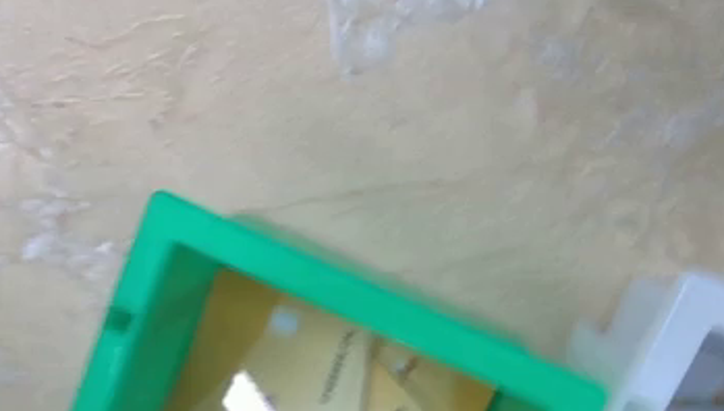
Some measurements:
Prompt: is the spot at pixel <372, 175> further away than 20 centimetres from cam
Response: Yes

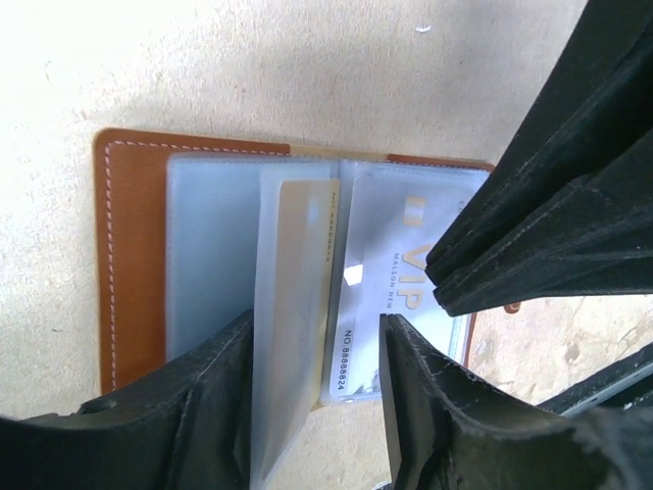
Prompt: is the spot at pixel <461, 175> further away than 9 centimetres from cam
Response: Yes

